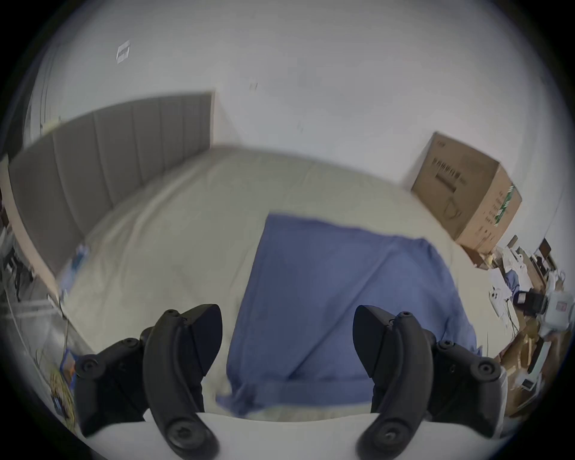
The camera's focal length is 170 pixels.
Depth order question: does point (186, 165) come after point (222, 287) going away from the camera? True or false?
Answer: true
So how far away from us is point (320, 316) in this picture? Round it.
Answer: about 28 cm
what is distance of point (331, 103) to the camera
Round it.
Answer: about 82 cm
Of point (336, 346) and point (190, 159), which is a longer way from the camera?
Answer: point (190, 159)
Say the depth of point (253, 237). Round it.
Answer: about 41 cm
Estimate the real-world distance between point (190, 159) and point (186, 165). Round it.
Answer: about 12 cm
